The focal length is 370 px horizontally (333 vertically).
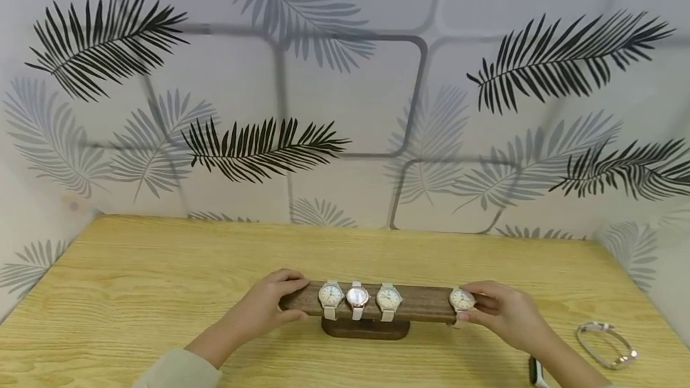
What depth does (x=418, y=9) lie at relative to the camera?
46.3 centimetres

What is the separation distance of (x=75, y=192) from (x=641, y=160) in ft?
3.102

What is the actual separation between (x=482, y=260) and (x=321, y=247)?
0.950 feet

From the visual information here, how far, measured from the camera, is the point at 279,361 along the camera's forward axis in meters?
0.485

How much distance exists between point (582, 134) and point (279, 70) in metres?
0.438

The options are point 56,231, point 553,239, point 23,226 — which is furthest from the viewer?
point 553,239

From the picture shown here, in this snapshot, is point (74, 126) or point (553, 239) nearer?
point (74, 126)

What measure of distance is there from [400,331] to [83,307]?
1.565ft

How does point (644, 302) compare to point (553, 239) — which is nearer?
point (644, 302)

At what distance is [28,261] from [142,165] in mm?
241

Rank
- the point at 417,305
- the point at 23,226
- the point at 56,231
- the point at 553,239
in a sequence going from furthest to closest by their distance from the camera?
the point at 553,239, the point at 56,231, the point at 23,226, the point at 417,305

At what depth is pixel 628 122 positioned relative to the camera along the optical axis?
0.544 metres

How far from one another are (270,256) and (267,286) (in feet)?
0.710

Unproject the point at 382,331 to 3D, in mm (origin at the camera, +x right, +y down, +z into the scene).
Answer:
(53, 217, 517)

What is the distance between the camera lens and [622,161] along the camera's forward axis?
0.589 metres

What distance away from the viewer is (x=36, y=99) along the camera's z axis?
51.4cm

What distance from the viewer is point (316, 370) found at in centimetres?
47.8

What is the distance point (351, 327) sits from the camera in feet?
1.676

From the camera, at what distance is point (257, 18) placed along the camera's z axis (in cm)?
46.2

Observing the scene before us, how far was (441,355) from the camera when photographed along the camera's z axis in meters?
0.512

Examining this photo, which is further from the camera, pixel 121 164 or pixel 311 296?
pixel 121 164

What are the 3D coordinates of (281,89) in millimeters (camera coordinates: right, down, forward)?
(-92, -165, 531)

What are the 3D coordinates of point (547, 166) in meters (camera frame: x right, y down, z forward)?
(0.312, -0.046, 0.591)
